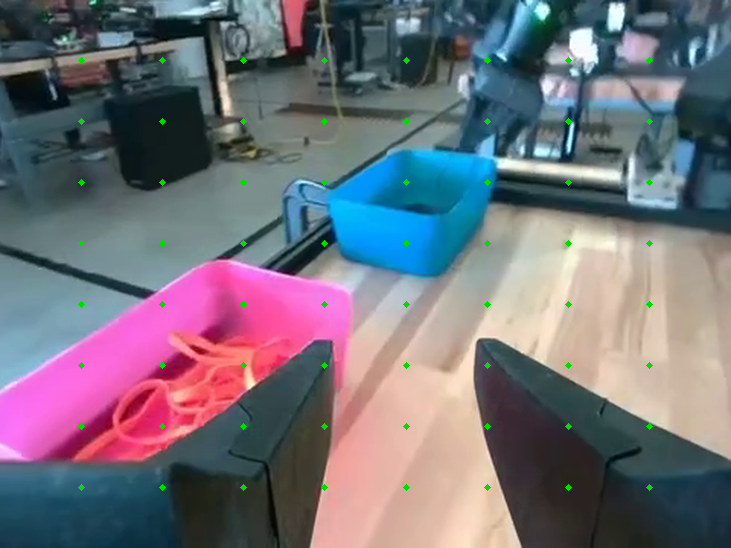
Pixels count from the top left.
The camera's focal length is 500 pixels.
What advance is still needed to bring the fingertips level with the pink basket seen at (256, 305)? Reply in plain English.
About 23.9cm.
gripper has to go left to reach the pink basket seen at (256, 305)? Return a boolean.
true
